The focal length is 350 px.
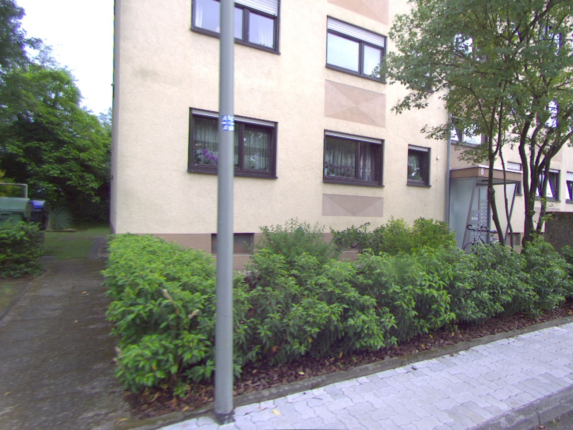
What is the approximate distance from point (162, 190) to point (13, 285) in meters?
2.77

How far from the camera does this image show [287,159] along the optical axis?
27.1ft

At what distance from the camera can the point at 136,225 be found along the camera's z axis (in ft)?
22.4

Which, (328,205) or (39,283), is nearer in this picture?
(39,283)

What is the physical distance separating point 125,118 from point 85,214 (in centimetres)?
2062

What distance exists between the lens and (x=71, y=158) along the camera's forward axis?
24.1 m

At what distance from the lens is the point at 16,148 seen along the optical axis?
2276cm

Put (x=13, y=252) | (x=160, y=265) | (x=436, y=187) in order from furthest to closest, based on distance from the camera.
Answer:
(x=436, y=187), (x=13, y=252), (x=160, y=265)

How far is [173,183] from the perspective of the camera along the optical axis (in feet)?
23.4

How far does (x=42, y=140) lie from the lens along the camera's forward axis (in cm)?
2405

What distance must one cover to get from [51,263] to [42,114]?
1935cm

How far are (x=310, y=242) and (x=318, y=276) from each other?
0.57 meters

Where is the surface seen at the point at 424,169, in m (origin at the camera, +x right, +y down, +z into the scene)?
(4.16, -1.32, 10.42)

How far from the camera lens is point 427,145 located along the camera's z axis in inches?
408

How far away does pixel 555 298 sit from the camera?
5003 mm

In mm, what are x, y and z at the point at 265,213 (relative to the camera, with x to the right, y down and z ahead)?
(-468, -28, 8036)

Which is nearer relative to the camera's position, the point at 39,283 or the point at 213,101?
the point at 213,101

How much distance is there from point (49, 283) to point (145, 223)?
1780 millimetres

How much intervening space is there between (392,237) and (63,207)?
78.2ft

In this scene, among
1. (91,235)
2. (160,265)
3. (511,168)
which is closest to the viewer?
(160,265)

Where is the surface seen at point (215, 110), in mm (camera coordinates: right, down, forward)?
(-460, -653, 2331)

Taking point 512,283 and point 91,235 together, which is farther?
point 91,235

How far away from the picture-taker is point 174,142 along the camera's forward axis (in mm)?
7086
